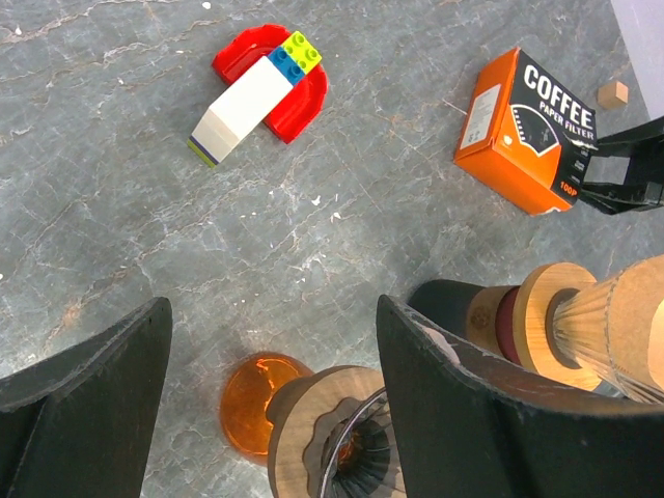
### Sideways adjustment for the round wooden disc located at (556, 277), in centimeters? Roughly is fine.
Right: 21 centimeters

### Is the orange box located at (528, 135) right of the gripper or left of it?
Right

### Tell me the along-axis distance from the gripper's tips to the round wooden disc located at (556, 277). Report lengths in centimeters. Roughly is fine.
11 centimeters

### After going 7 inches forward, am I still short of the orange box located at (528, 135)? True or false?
True

